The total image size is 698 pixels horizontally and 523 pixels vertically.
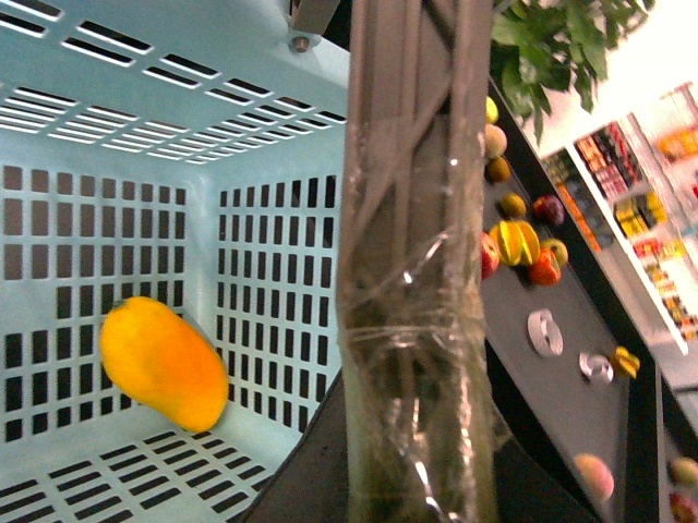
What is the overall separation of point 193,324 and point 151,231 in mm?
82

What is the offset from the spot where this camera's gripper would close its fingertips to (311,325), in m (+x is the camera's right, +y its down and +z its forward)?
(-0.036, 0.022, 0.204)

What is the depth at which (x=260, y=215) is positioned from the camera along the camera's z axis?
0.326 metres

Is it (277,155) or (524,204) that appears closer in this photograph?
(277,155)

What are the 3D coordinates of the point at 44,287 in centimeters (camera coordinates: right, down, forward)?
(-20.0, 1.3, 28.3)

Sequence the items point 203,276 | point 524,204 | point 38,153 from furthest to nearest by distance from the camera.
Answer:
point 524,204 > point 203,276 > point 38,153

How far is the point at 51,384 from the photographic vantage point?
0.941 feet

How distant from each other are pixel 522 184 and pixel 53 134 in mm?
1207

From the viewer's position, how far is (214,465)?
0.967 ft

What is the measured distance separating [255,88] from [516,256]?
0.846 m

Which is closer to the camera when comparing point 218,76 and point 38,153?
point 218,76

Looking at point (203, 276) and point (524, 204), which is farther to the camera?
point (524, 204)

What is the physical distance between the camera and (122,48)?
0.571 feet

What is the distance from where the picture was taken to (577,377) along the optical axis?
3.444 ft

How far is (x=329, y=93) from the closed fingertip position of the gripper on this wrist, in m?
0.161

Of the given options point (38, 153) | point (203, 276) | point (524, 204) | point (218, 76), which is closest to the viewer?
point (218, 76)

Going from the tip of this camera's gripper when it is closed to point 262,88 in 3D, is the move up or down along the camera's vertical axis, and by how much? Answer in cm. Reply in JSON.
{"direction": "up", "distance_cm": 10.7}

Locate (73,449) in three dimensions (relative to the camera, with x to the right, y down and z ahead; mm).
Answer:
(-186, 123, 291)

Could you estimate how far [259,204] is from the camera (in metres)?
0.325

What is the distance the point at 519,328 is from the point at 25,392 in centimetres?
87.0

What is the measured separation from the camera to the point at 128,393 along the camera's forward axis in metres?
0.306

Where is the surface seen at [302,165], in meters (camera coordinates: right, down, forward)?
(-0.031, -0.069, 0.293)

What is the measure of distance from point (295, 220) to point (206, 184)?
9.4 cm

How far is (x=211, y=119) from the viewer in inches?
9.67

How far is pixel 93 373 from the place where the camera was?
0.306 metres

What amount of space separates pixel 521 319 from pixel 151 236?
82.8 cm

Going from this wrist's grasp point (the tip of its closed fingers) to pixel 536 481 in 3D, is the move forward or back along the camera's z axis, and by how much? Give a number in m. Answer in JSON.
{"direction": "back", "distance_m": 0.043}
